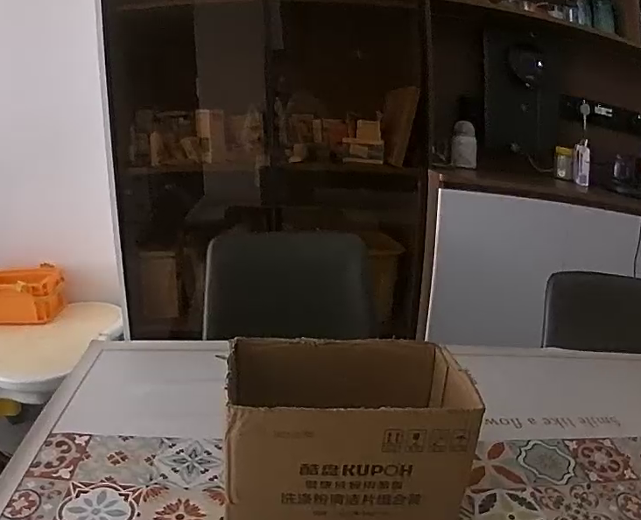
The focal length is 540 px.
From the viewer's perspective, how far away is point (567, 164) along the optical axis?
1.66m

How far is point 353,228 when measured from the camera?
1.63 m

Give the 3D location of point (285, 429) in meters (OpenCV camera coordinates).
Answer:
(-0.027, 0.141, 0.434)

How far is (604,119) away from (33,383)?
205.4 cm

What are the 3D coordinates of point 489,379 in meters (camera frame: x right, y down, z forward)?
(0.288, 0.182, 0.853)

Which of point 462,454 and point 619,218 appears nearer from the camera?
point 462,454

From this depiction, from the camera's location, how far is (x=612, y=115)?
1.70 metres

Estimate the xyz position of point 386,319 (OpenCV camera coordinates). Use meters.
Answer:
(0.204, 0.174, 1.643)

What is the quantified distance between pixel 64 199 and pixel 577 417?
1.67m

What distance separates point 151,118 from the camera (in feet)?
4.67

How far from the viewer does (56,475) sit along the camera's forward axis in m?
0.53

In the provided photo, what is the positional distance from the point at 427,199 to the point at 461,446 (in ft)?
3.47

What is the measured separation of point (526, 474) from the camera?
60.9 centimetres

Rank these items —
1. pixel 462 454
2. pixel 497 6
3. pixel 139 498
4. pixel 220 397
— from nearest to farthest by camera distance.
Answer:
pixel 462 454 < pixel 139 498 < pixel 220 397 < pixel 497 6

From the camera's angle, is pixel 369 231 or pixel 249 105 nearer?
pixel 249 105

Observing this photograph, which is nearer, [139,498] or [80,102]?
[139,498]

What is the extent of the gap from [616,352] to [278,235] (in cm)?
79.7

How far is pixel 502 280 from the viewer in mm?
1418

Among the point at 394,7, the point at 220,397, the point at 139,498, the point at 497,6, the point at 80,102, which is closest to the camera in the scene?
the point at 139,498

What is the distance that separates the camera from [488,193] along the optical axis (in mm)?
1361

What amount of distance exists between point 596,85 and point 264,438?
184.5cm

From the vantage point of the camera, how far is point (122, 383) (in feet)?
2.50

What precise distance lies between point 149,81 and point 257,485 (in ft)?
4.01
